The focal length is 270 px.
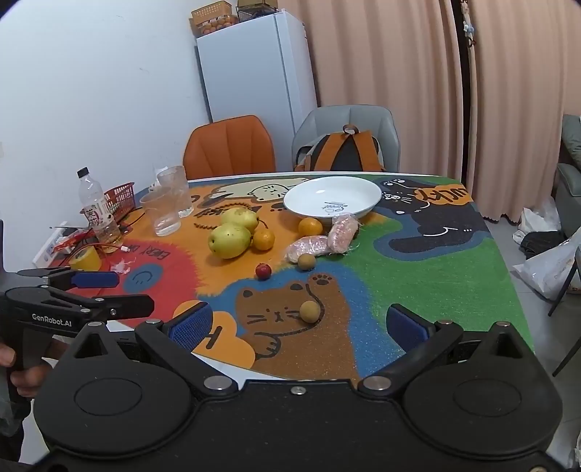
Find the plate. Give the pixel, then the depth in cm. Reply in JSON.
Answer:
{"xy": [332, 198], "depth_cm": 61.6}

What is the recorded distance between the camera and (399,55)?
131.8 cm

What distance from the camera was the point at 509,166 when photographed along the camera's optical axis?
1.423 m

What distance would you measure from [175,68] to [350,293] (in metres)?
1.417

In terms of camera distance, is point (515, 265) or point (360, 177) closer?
point (360, 177)

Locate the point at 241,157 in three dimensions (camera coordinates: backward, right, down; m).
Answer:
(-1.370, -0.303, -0.434)

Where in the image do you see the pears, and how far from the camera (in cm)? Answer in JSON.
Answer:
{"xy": [232, 232], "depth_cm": 45.7}

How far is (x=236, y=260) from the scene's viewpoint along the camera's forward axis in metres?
0.479

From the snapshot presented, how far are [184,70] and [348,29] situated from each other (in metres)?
1.040

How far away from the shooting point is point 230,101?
133.8cm

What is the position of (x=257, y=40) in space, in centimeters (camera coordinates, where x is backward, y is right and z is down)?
(-111.1, -21.1, -102.3)

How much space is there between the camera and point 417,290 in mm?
354

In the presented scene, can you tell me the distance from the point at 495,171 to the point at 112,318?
81.64 inches

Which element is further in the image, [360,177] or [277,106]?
[277,106]

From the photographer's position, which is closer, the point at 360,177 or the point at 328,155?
the point at 360,177

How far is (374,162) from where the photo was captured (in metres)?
0.954

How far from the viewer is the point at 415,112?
4.918 ft

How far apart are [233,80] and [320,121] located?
581mm

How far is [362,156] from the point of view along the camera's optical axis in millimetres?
972
